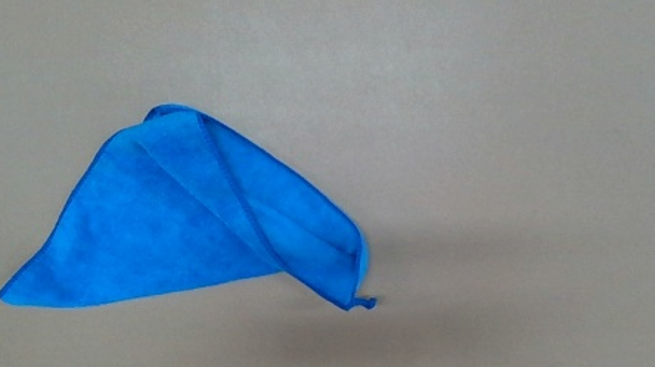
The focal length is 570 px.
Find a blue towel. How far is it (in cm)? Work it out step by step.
Location: (180, 205)
Opposite edges: (186, 290), (187, 109)
Apparent span = √((187 − 186)² + (290 − 109)²) = 181 px
Real span ≈ 17.2 cm
Depth = focal length × real span ÷ apparent span = 570 × 17.2 ÷ 181 = 54.2 cm
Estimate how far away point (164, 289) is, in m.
0.554
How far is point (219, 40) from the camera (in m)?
0.516
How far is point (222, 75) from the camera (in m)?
0.522
